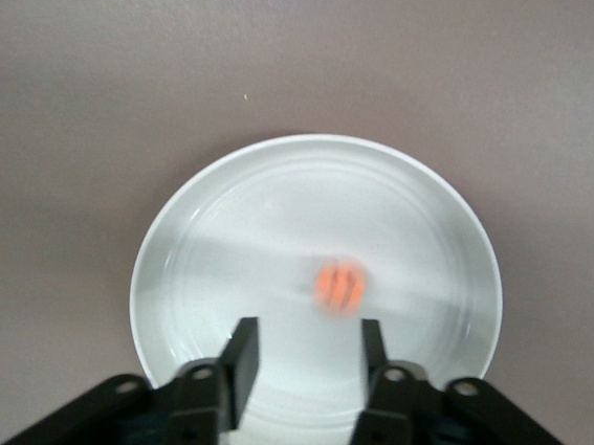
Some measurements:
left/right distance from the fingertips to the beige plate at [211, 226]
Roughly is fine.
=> The arm's lateral step to align the jaws with the beige plate at [211, 226] is 6 centimetres left.
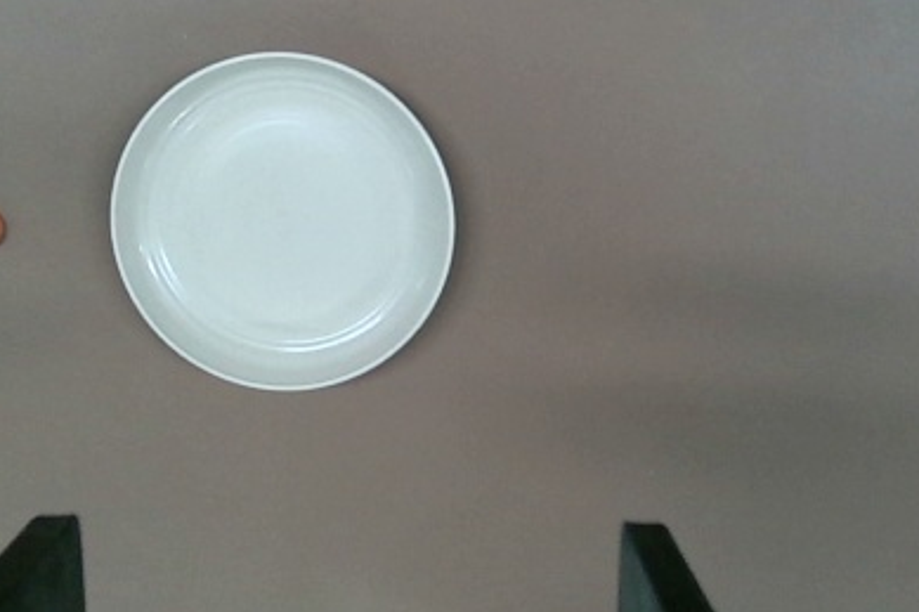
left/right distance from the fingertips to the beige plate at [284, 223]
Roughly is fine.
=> The arm's lateral step to align the jaws with the beige plate at [284, 223] is 7 centimetres left.
